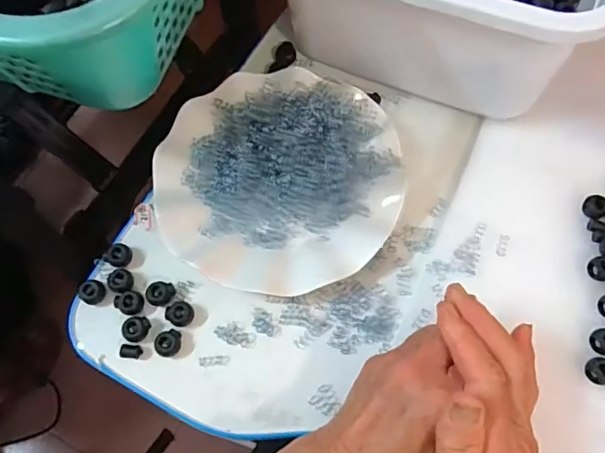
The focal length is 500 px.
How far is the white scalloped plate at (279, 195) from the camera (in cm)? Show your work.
Opposite edges: (152, 181), (406, 181)
Actual size ≈ 19.1 cm
Size in the image = 406 - 152 = 254 px
Depth = focal length * actual size / size in the image = 500 * 19.1 / 254 = 37.6 cm
